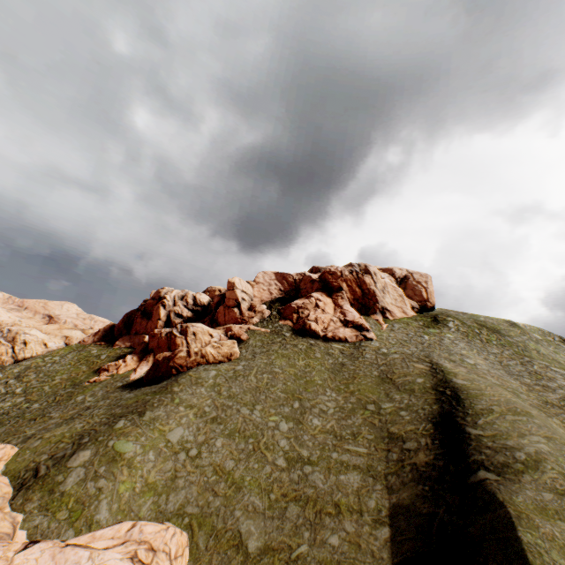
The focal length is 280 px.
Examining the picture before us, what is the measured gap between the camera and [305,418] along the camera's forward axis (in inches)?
1013

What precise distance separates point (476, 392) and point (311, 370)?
16.4 m

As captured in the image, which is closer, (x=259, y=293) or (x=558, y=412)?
(x=558, y=412)

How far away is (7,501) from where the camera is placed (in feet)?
54.2

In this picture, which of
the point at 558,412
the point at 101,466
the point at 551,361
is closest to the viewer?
the point at 101,466

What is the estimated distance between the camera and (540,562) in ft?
32.2

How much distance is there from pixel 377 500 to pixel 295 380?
1552 cm

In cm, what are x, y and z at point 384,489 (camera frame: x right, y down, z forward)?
(642, 1304, 1780)

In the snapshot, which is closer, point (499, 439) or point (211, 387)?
point (499, 439)

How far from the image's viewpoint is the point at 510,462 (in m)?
15.3

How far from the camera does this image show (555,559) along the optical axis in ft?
32.7

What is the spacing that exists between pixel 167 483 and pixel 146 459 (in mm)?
2520

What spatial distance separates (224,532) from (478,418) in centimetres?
1846

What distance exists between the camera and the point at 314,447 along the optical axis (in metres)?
22.4

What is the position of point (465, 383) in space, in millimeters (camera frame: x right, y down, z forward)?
(17640, 9734, 27203)

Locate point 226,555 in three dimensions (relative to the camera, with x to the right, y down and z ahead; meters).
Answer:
(-2.95, 14.40, 14.89)

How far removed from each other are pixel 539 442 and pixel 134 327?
186ft

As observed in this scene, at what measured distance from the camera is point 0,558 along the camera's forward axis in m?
10.2

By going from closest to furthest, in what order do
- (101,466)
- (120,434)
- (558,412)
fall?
(101,466), (120,434), (558,412)

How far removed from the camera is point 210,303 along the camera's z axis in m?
59.4

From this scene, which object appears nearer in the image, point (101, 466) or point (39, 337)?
point (101, 466)

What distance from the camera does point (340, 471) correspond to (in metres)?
19.7

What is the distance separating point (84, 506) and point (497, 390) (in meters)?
31.4
